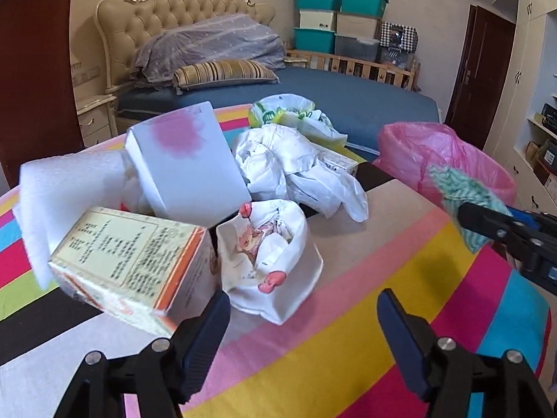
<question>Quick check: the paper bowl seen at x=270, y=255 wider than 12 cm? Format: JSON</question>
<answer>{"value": false}</answer>
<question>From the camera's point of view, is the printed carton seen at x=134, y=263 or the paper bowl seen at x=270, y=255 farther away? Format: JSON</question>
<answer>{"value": "paper bowl"}</answer>
